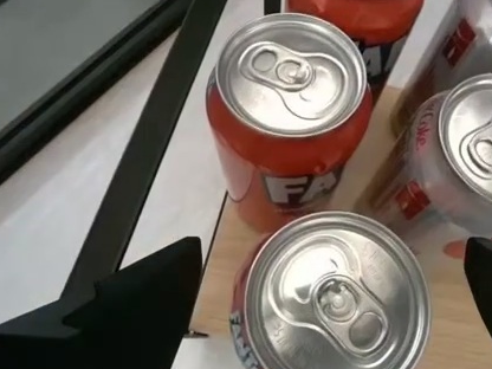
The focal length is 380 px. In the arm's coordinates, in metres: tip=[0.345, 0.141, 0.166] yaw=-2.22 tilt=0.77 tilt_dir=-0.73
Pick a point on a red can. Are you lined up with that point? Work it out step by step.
Red can: at (330, 300)
Where the gripper would land, going straight down: (327, 257)
Gap right in the picture ≈ 0.000 m
Gap up in the picture ≈ -0.012 m
Picture right, in the arm's axes = (cos(yaw), sin(yaw)) = (cos(-2.22), sin(-2.22)) = (-0.605, -0.797)
Picture up, in the arm's axes = (-sin(yaw), cos(yaw)) = (0.797, -0.605)
Move = gap right × picture right + gap up × picture up = 0.000 × (-0.605, -0.797) + (-0.012) × (0.797, -0.605) = (-0.010, 0.007) m
Target = tip + move = (0.345, 0.141) + (-0.010, 0.007) = (0.335, 0.148) m
Length of the move = √((-0.010)² + 0.007²) = 0.012 m
Lined up (within 0.02 m)? 0.012 < 0.02, so yes
